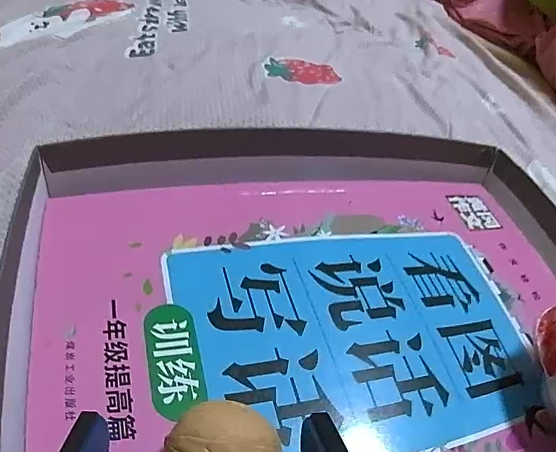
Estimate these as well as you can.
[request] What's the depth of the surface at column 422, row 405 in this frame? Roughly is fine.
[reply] 15 cm
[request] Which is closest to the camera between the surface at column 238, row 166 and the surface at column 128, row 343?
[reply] the surface at column 128, row 343
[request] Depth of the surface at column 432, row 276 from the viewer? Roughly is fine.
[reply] 21 cm
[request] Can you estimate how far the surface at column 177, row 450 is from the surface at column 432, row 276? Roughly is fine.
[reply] 16 cm
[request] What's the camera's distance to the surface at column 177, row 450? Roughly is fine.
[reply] 10 cm
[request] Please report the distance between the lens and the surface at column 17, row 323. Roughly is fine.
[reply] 14 cm
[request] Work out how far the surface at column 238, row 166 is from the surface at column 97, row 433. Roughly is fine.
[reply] 17 cm
